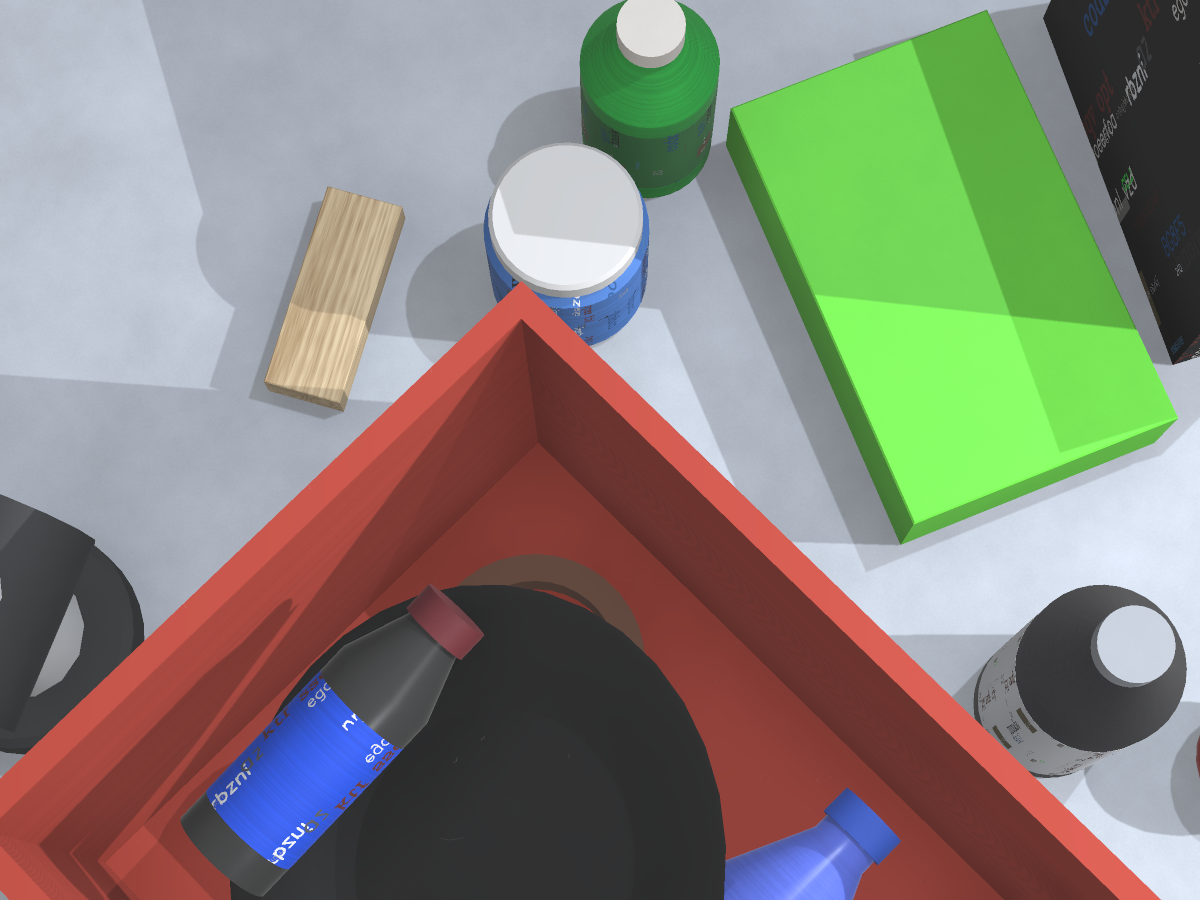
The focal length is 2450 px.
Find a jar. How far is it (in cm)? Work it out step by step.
Pixel: (570, 237)
Opposite edges: (490, 199), (647, 272)
Apparent span = √((647 − 490)² + (272 − 199)²) = 173 px
True span ≈ 8.2 cm
Distance from the camera = focal length × true span ÷ apparent span = 2450 × 8.2 ÷ 173 = 116.1 cm
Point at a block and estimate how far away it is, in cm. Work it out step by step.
Pixel: (335, 299)
Opposite edges: (302, 399), (367, 197)
Apparent span = √((367 − 302)² + (399 − 197)²) = 212 px
True span ≈ 10.3 cm
Distance from the camera = focal length × true span ÷ apparent span = 2450 × 10.3 ÷ 212 = 119.0 cm
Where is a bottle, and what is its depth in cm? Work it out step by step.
Pixel: (329, 744)
Opposite edges: (214, 864), (458, 607)
Apparent span = √((458 − 214)² + (864 − 607)²) = 354 px
True span ≈ 13.7 cm
Distance from the camera = focal length × true span ÷ apparent span = 2450 × 13.7 ÷ 354 = 94.8 cm
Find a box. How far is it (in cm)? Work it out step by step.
Pixel: (946, 276)
Opposite edges: (855, 60), (1042, 487)
Apparent span = √((1042 − 855)² + (487 − 60)²) = 466 px
True span ≈ 21.8 cm
Distance from the camera = focal length × true span ÷ apparent span = 2450 × 21.8 ÷ 466 = 114.6 cm
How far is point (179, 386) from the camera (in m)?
1.171
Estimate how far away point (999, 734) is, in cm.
109.1
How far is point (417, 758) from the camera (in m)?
1.000
